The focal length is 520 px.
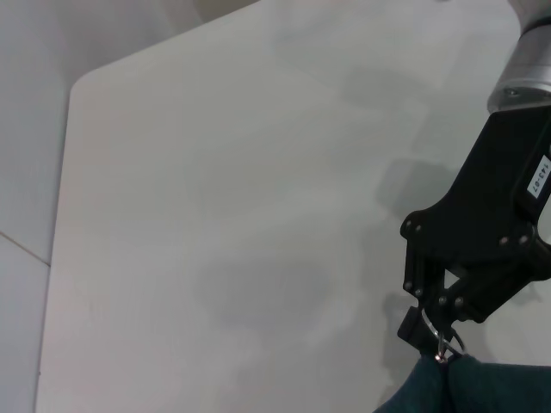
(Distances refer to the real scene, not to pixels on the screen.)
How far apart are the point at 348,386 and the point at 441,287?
12.2 cm

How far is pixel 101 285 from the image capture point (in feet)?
1.517

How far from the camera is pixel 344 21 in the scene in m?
0.546

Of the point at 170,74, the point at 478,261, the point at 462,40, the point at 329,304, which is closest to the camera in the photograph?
the point at 478,261

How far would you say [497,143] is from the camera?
0.858ft

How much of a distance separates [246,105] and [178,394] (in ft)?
0.923

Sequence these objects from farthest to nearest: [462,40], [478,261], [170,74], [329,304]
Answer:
[170,74], [462,40], [329,304], [478,261]

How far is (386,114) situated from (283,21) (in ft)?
0.613

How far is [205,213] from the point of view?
470 millimetres

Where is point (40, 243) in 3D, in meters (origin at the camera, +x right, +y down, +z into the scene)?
(-0.209, 0.032, 0.481)

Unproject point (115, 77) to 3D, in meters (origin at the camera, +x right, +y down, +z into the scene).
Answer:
(-0.180, -0.153, 0.617)

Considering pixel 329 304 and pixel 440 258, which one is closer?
pixel 440 258

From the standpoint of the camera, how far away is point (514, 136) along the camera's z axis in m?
0.257

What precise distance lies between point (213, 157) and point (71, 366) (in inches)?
8.63

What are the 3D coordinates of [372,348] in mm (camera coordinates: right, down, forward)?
(70, 95, 359)

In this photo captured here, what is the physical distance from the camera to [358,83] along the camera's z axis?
1.622 feet

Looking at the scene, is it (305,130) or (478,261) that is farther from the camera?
(305,130)

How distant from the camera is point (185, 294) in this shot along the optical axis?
432 mm

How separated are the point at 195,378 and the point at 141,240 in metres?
0.143

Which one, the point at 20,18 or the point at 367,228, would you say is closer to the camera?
the point at 367,228

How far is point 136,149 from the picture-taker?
0.542 m

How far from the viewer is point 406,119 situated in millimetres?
454

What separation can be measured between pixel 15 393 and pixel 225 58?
379 millimetres
